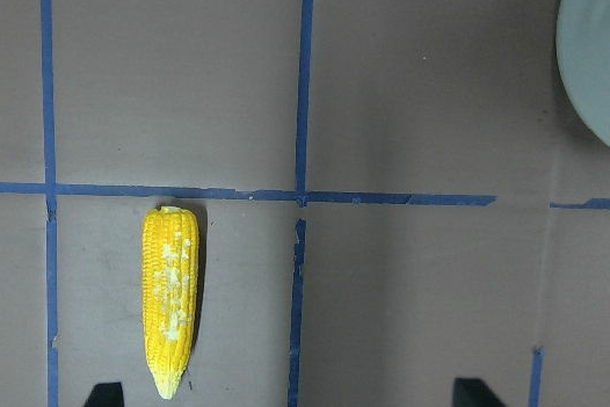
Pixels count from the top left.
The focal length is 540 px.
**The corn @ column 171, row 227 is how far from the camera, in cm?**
About 47.4 cm.

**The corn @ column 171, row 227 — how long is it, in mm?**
Roughly 183 mm.

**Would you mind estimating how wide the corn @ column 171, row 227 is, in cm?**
Roughly 4.7 cm.

